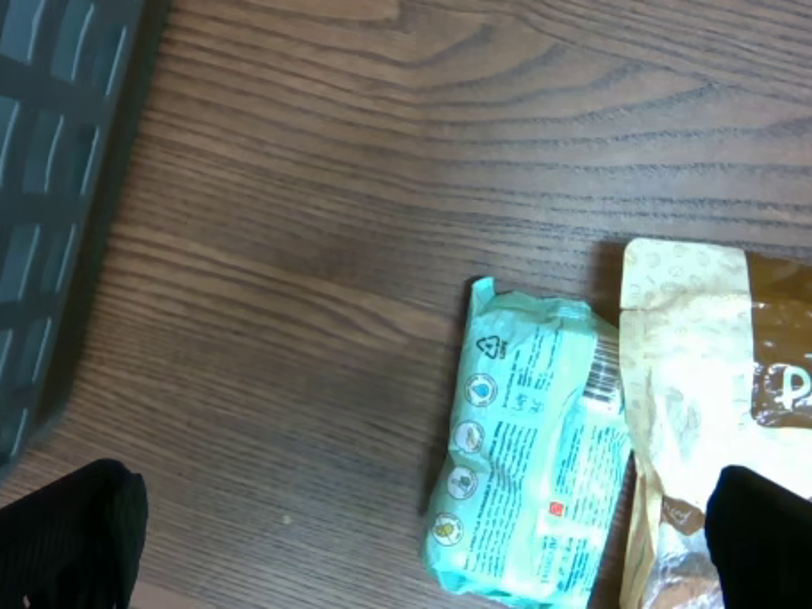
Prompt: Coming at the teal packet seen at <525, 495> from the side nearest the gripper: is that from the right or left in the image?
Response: Left

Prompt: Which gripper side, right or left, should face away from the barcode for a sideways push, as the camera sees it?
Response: Left

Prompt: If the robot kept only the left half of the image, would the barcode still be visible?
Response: No

